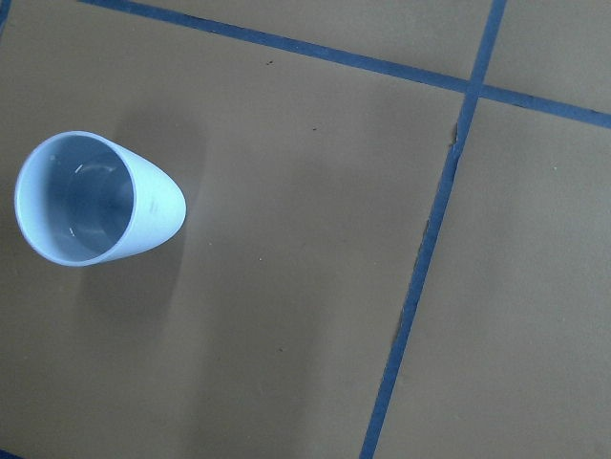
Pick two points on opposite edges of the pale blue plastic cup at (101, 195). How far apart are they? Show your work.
Physical span ≈ 7.6 cm
Edge pixels: (67, 264), (125, 148)
Span in the image = √((125 - 67)² + (264 - 148)²) = 130 px
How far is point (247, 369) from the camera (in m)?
0.35
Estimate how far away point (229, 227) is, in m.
0.35
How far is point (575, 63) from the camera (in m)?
0.33
